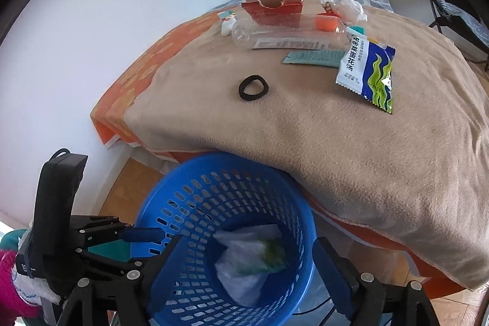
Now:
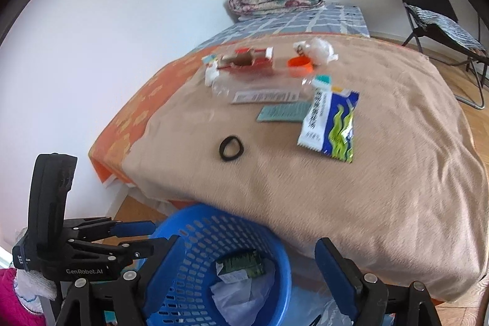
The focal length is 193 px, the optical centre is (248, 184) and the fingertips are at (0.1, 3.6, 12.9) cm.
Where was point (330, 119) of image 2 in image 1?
[368, 65]
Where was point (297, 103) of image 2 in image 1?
[327, 50]
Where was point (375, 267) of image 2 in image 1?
[412, 238]
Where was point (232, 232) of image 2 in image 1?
[243, 192]
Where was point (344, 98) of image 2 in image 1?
[381, 49]
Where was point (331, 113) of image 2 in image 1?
[369, 60]
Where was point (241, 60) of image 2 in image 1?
[268, 0]
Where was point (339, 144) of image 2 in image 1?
[378, 92]
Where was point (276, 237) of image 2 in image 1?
[302, 192]
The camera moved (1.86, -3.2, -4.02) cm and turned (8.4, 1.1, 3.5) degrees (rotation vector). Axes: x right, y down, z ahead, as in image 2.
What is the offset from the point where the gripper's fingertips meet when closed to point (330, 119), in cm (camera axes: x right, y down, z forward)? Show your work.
In image 1: (368, 65)
Lens distortion: too large to triangulate
Depth ≈ 19.8 cm
Right of the camera ≈ 9.4 cm
Down from the camera ≈ -7.5 cm
From the fingertips = (right, down, depth) - fingertips = (9.4, -7.5, 19.8) - (0.1, 3.6, 12.9) = (9.3, -11.1, 6.9) cm
Between the fingers? no
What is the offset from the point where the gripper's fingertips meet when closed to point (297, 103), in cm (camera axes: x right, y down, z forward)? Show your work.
In image 1: (327, 50)
Lens distortion: too large to triangulate
Depth ≈ 25.6 cm
Right of the camera ≈ 7.1 cm
Down from the camera ≈ -11.9 cm
From the fingertips = (right, down, depth) - fingertips = (7.1, -11.9, 25.6) - (0.1, 3.6, 12.9) = (7.0, -15.5, 12.7) cm
Between the fingers? no
